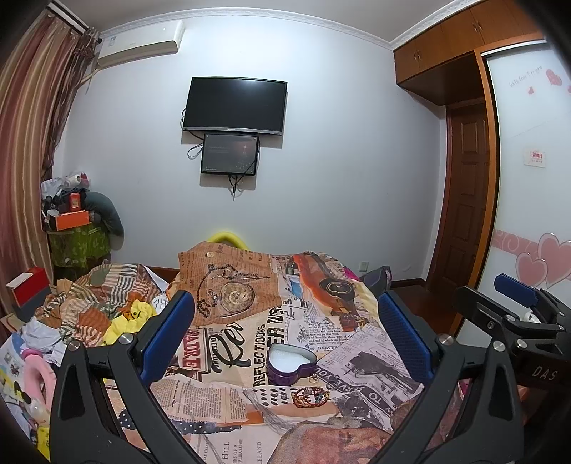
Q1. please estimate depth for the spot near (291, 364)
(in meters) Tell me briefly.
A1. Around 0.36 m.

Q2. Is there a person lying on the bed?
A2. No, nobody is on it.

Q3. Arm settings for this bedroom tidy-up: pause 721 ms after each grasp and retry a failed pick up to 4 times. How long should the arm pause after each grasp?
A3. 721 ms

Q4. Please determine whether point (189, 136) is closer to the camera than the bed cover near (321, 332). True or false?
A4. false

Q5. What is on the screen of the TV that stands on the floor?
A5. The TV is mounted on the wall, and its screen is dark.

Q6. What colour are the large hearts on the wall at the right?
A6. The large hearts are pink.

